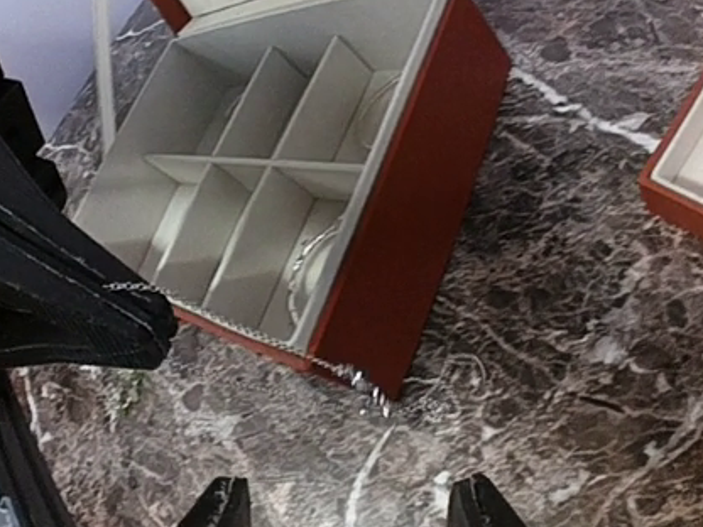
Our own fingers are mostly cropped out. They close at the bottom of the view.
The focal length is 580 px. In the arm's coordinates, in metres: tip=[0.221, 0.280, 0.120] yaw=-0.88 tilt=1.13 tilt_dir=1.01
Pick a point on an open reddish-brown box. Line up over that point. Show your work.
Open reddish-brown box: pixel (414, 157)
Going straight down, the gripper lands at: (535, 514)
Error right in the image ≈ -0.015 m
Error up in the image ≈ 0.129 m
Image right, in the arm's axes = (cos(yaw), sin(yaw)) = (cos(-0.88), sin(-0.88)) = (0.637, -0.771)
Image up, in the arm's axes = (-sin(yaw), cos(yaw)) = (0.771, 0.637)
Move = error right * image right + error up * image up = -0.015 * (0.637, -0.771) + 0.129 * (0.771, 0.637) = (0.090, 0.094) m
Target = tip + move = (0.221, 0.280) + (0.090, 0.094) = (0.311, 0.374) m
Length of the move = sqrt(0.090^2 + 0.094^2) = 0.130 m
Lined up before the move (within 0.02 m)? 0.130 >= 0.02, so no
